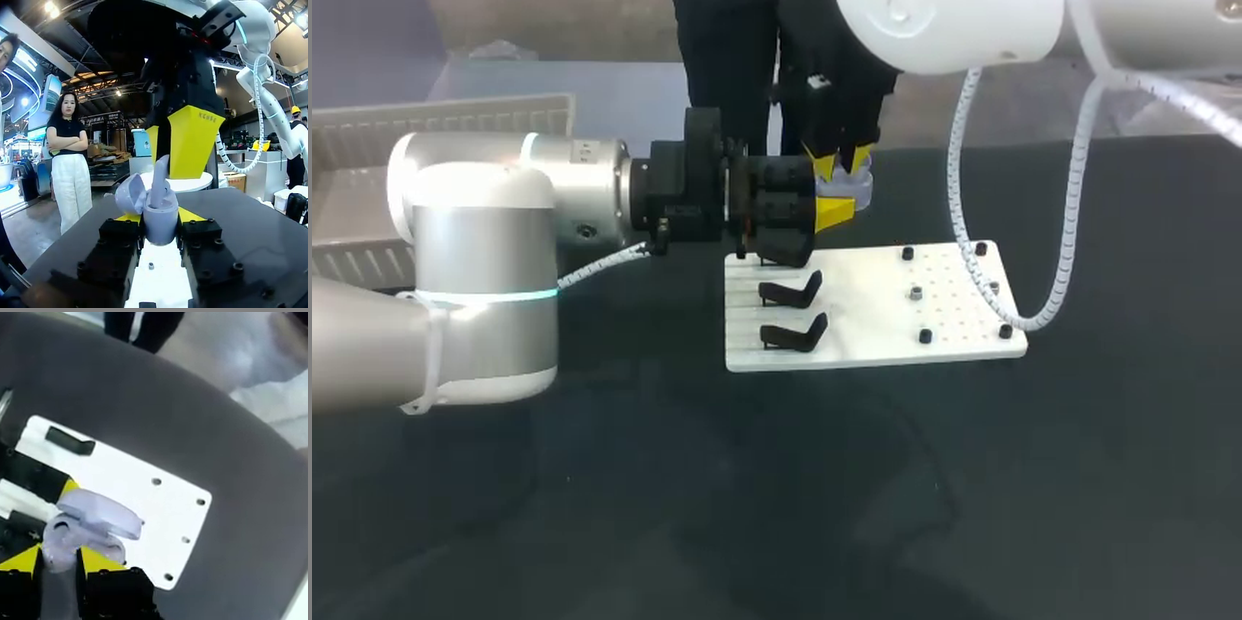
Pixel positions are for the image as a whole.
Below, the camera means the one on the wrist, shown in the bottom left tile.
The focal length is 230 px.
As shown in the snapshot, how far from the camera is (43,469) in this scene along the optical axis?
122 millimetres

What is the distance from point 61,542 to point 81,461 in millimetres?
200

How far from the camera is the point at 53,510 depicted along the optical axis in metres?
0.27

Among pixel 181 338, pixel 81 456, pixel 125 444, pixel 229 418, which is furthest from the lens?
pixel 181 338

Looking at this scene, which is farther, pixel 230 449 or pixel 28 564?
pixel 230 449

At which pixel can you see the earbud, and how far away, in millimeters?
[58,542], 101 millimeters

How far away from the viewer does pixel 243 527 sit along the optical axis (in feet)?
1.22

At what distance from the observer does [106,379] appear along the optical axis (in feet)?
1.05

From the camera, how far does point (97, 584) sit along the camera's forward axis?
0.263 feet

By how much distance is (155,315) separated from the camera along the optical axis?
76.3 centimetres

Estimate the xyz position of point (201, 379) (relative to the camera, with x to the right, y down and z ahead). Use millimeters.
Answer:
(92, -146, 379)

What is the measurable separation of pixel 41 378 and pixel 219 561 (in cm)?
40.3

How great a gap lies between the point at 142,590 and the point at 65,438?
0.758ft

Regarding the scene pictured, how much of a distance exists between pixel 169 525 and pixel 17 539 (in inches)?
9.06

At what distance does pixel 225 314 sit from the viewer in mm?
1432

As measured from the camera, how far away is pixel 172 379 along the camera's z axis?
35.9 centimetres

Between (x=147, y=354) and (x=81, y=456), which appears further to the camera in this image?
(x=147, y=354)

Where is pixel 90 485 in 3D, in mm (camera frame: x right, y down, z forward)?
(-83, 26, 290)
